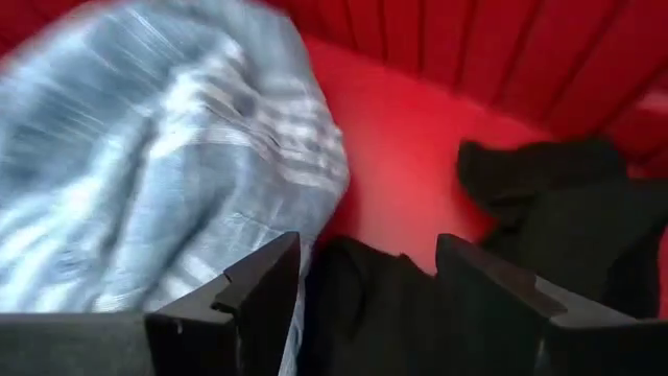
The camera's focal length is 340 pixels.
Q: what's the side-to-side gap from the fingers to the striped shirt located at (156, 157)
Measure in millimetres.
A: Left by 108 mm.
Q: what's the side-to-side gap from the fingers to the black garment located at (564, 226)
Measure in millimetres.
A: Right by 116 mm.
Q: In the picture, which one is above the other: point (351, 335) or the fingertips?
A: The fingertips.
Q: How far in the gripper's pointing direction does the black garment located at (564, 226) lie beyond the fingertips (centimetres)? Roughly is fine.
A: Around 7 cm.
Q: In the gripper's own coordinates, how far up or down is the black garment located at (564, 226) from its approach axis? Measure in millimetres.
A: Down by 29 mm.
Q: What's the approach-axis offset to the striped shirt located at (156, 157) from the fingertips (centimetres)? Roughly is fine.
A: Around 8 cm.
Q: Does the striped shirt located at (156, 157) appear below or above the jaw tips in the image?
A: Above.
